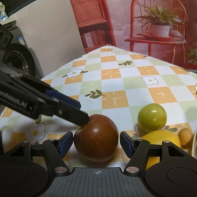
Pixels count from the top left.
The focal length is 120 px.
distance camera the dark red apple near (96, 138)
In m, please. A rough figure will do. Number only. 0.12
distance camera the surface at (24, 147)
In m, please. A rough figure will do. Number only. 0.07
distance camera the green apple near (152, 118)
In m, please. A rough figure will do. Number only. 0.16
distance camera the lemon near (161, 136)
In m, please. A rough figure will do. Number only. 0.12
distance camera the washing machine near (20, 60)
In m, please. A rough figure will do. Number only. 0.95
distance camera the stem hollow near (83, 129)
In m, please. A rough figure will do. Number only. 0.13
